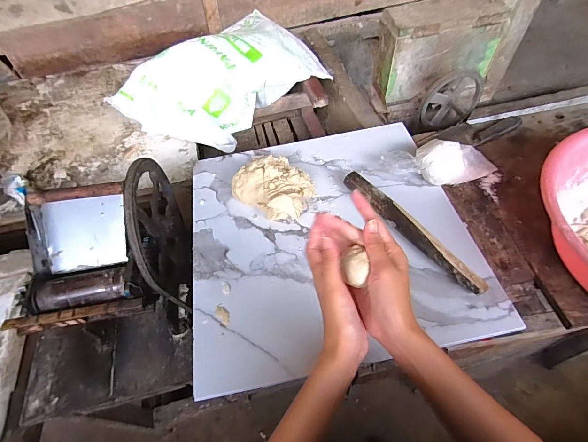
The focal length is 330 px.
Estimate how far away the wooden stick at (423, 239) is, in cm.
59.1
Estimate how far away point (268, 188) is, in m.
0.635
